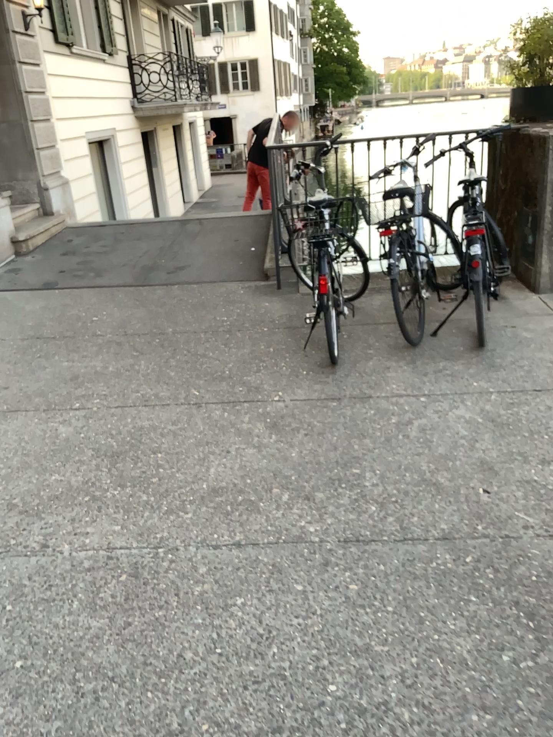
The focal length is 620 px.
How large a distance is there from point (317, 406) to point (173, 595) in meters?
1.36

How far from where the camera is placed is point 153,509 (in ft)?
7.80

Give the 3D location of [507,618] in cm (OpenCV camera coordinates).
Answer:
(66, 73, 179)

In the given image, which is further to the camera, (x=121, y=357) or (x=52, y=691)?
(x=121, y=357)

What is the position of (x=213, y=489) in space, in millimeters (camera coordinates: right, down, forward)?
(-258, 493, 2480)

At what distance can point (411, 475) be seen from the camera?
8.18 ft

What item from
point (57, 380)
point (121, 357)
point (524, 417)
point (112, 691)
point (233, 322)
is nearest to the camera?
point (112, 691)

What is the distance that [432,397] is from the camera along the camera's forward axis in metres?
3.12

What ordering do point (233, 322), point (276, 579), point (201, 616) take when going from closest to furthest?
1. point (201, 616)
2. point (276, 579)
3. point (233, 322)

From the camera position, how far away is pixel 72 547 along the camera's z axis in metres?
2.20

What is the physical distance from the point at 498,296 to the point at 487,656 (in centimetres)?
327

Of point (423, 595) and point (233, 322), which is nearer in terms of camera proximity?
point (423, 595)

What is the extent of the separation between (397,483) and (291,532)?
502 millimetres

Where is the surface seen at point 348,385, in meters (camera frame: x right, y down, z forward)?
(0.38, 0.10, 3.29)

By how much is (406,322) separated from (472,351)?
0.58 m

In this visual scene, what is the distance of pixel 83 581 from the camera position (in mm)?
2035

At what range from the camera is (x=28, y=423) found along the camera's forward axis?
312 centimetres

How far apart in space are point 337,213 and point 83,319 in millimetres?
2141

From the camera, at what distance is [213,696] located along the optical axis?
161cm

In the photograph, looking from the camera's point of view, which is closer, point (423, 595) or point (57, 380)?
point (423, 595)

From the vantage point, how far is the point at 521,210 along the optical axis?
469 cm

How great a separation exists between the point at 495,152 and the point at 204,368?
2.88 metres

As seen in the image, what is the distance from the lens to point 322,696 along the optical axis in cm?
160
